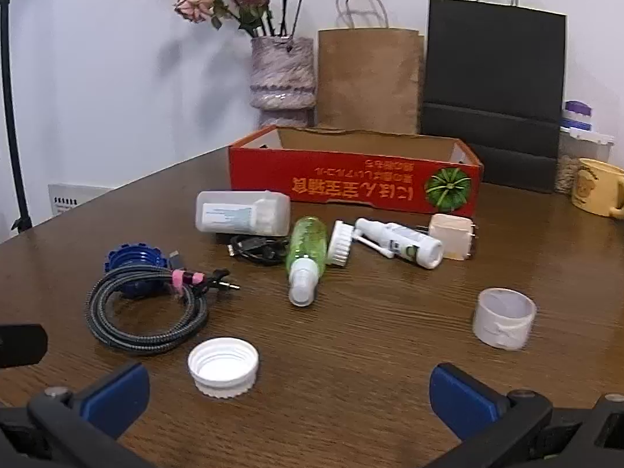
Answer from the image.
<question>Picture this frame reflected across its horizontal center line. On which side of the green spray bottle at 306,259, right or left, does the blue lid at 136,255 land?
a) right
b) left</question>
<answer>b</answer>
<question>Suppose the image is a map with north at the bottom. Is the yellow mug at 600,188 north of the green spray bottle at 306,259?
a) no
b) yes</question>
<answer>a</answer>
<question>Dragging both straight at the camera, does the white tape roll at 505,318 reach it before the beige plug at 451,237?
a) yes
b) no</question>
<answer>a</answer>
